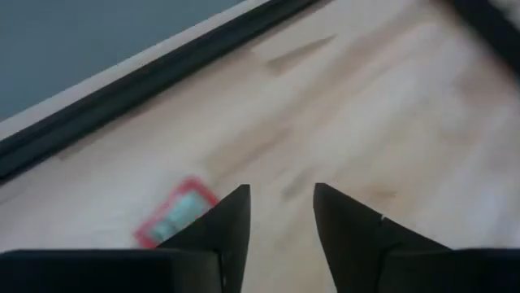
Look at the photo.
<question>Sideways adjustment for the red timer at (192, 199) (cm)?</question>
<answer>left: 7.0 cm</answer>
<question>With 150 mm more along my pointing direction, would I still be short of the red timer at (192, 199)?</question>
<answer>no</answer>
